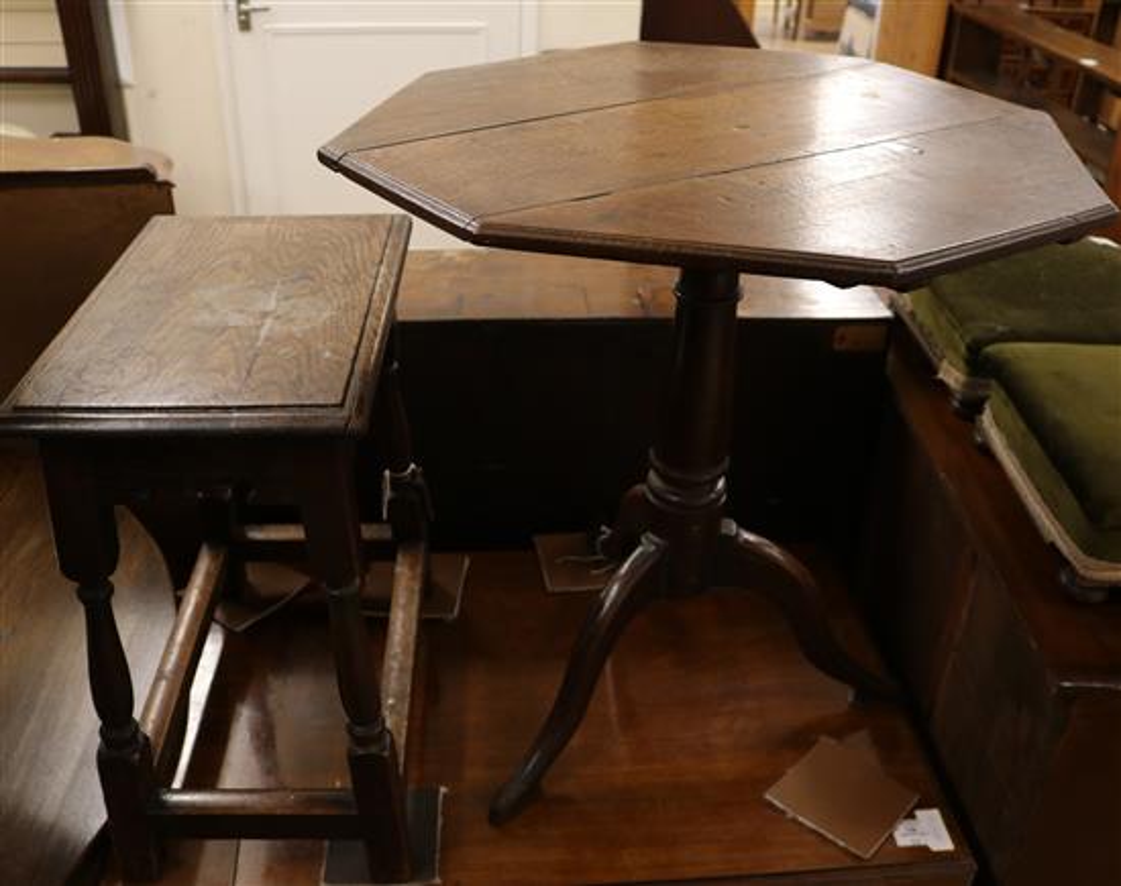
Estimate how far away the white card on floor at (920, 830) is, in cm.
159.7
